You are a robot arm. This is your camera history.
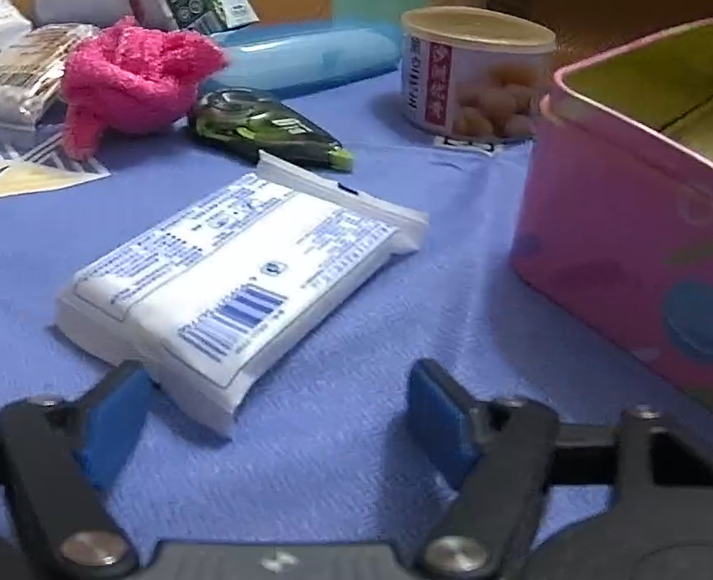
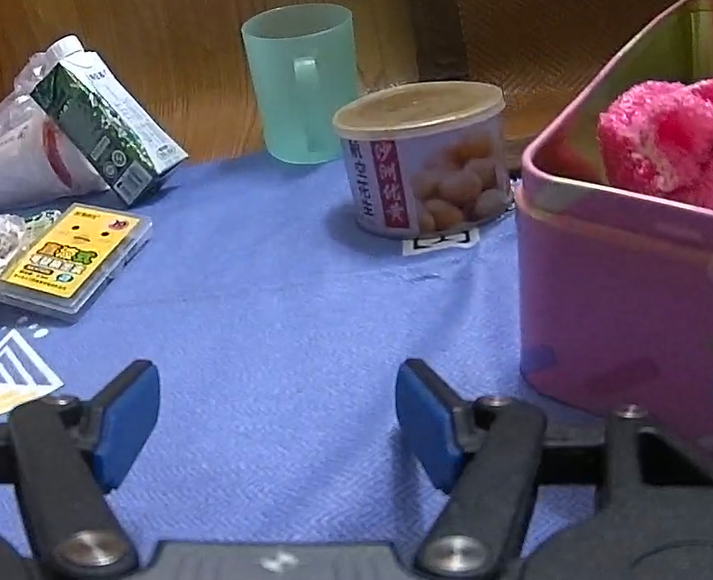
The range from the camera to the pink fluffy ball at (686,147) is 15.9 cm.
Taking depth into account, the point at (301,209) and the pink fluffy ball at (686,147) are 21.8 cm apart.
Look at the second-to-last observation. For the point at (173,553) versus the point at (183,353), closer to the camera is the point at (173,553).
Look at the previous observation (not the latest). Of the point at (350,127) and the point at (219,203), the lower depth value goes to the point at (219,203).
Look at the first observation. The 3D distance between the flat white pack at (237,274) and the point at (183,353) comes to 3.3 cm.
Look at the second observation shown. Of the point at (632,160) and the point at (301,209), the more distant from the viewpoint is the point at (301,209).
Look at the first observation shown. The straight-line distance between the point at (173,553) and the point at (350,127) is 26.9 cm.
